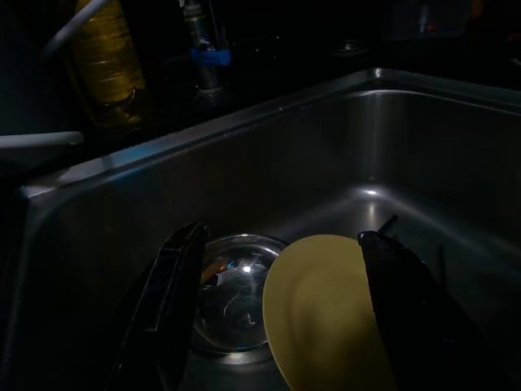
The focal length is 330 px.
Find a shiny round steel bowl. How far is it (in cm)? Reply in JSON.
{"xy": [229, 325], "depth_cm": 37.2}
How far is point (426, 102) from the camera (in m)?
0.44
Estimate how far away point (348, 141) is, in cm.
50.8
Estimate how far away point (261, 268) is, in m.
0.41
